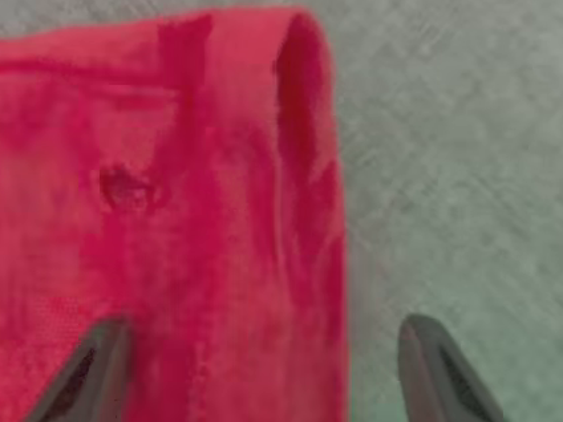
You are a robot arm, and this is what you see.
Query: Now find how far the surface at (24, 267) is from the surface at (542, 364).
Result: Approximately 101 millimeters.
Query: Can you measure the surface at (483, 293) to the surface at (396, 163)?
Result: It's about 31 millimeters.
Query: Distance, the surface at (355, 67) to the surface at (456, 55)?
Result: The distance is about 21 millimeters.
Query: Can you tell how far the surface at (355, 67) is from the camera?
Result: Depth: 129 millimeters.
